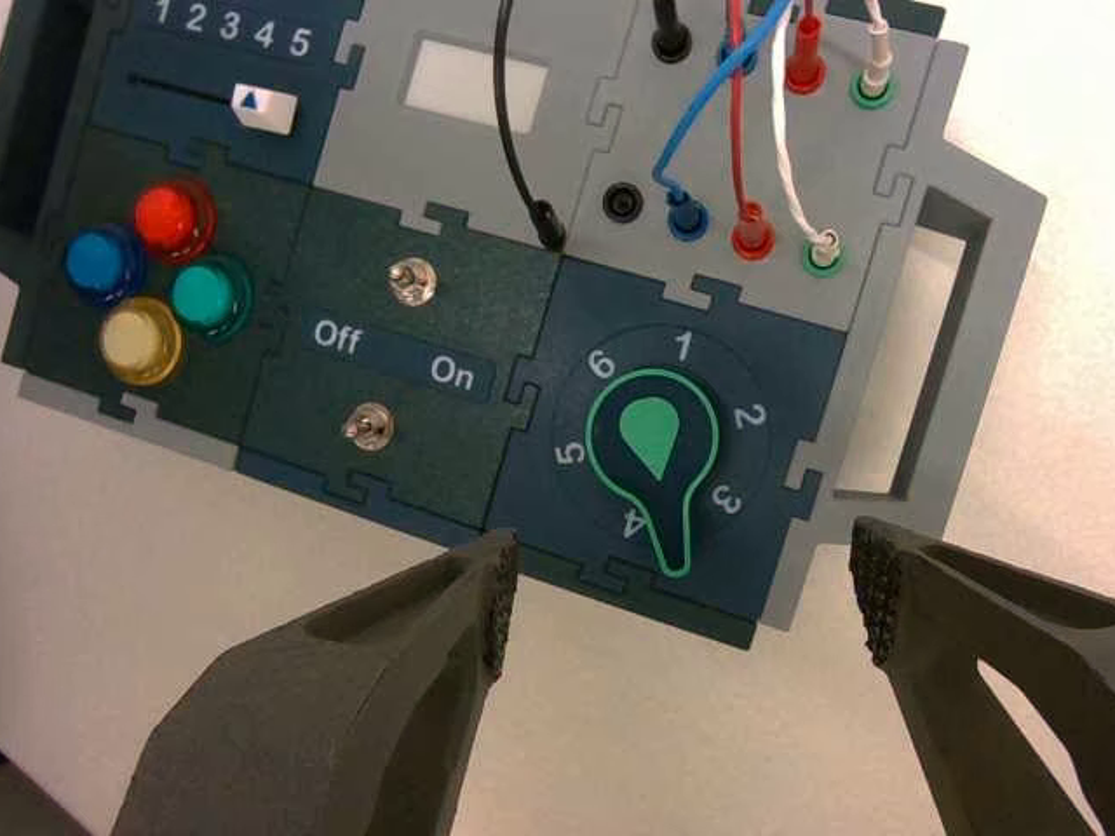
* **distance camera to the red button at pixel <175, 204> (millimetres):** 268
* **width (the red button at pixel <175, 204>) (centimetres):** 2.8
